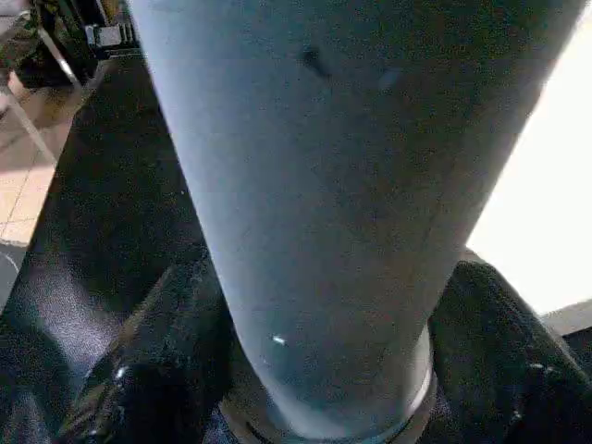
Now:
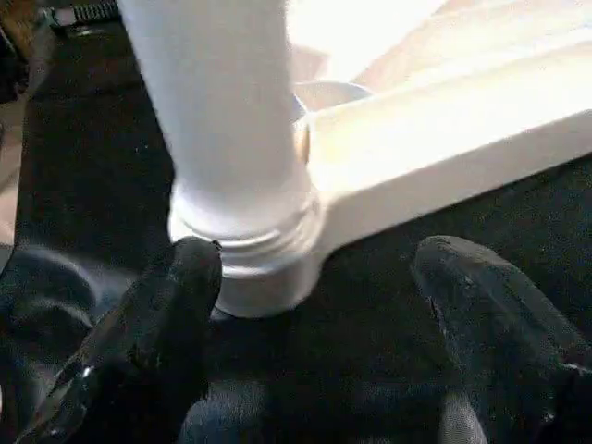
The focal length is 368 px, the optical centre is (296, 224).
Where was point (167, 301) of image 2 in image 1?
on the gripper
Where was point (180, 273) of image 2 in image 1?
on the gripper
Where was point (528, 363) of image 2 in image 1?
on the gripper
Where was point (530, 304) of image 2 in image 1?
on the gripper
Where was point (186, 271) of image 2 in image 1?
on the gripper
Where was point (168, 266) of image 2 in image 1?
on the gripper
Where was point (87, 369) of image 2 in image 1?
on the gripper
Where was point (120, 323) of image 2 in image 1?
on the gripper
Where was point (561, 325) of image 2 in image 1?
on the gripper
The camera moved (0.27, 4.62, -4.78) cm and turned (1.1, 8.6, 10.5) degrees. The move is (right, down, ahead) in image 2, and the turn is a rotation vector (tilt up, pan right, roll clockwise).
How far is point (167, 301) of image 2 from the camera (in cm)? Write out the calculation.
Match in image 1: it moves with the camera, so can't triangulate
Estimated depth: about 6.9 cm
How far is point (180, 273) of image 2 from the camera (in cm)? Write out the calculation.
Match in image 1: it moves with the camera, so can't triangulate
Estimated depth: about 7.6 cm
